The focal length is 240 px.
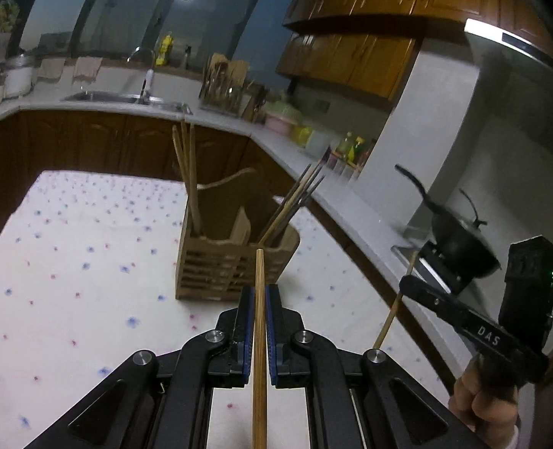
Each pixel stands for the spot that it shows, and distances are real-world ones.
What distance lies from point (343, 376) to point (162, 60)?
1.823 meters

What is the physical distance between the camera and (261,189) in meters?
0.321

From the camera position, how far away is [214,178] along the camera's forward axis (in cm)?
139.2

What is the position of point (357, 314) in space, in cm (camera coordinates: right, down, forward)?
(16.5, 17.8, 43.2)

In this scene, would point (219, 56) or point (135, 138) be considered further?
point (219, 56)

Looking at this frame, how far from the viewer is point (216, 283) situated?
310 mm

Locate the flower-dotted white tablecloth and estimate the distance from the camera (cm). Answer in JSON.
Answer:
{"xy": [77, 256], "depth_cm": 26.5}

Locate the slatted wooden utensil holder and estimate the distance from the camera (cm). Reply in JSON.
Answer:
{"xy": [230, 264], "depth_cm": 29.5}

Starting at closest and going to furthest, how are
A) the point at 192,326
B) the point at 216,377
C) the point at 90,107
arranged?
the point at 216,377 → the point at 192,326 → the point at 90,107

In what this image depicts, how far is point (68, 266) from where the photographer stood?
24.3cm

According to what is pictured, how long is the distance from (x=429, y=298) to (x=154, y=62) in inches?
72.36

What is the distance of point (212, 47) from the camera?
1.439 metres

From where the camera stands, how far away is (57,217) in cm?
29.3

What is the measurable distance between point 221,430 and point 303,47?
1959 mm

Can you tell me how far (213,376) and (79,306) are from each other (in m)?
0.279

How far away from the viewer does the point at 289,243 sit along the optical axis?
0.321 m

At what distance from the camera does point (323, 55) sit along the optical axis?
1192mm

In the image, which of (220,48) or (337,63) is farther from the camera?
(220,48)

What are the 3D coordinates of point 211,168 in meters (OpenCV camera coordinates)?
(-0.380, -0.338, 1.340)
